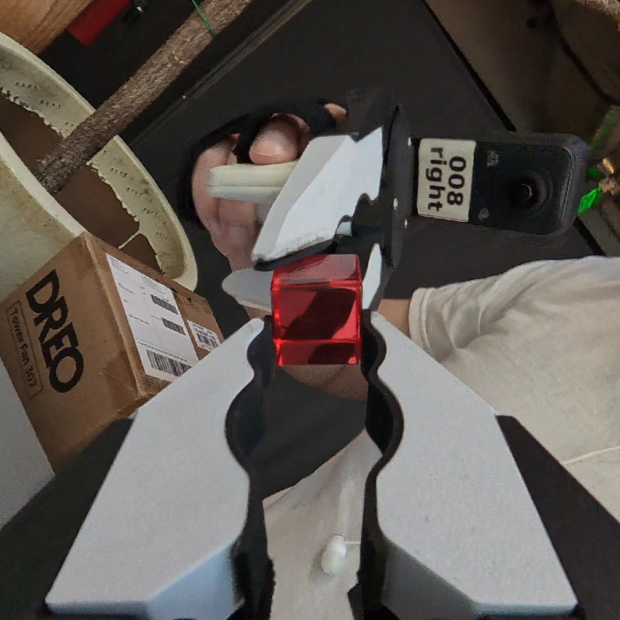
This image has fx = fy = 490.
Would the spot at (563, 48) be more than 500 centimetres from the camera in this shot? no
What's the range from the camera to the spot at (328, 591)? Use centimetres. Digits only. 26.0
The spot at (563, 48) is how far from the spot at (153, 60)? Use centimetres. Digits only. 285.7
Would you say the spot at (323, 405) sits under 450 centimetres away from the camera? yes
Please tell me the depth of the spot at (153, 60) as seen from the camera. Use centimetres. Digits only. 93.6
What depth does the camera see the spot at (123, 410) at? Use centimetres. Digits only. 43.3
